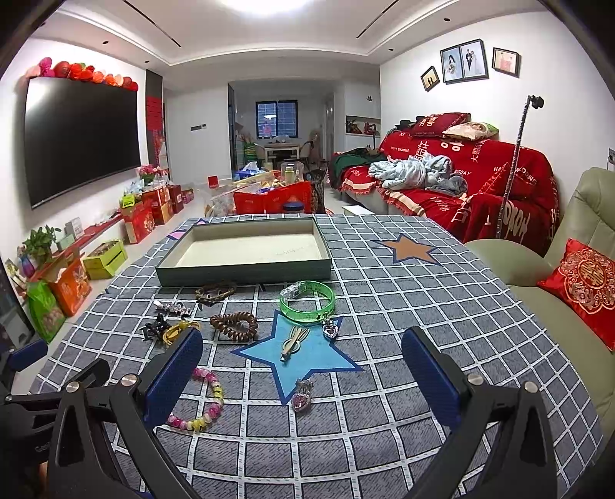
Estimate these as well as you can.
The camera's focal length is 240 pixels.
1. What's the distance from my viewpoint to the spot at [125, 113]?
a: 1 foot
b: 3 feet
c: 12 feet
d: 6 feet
d
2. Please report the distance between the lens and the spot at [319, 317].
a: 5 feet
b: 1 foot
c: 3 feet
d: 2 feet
b
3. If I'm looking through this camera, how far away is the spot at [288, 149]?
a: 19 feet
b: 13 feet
a
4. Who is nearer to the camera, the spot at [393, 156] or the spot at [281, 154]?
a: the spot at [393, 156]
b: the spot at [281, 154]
a
